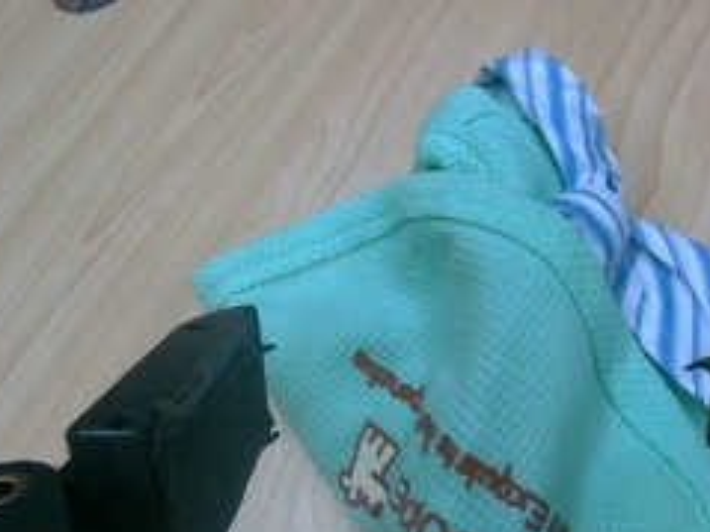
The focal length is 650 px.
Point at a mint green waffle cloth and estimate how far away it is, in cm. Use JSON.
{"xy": [488, 417], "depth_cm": 15.0}
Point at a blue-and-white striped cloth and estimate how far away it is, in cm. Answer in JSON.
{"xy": [675, 280], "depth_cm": 18.6}
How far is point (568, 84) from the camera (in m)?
0.197
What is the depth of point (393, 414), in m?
0.183
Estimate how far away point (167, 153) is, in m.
0.264
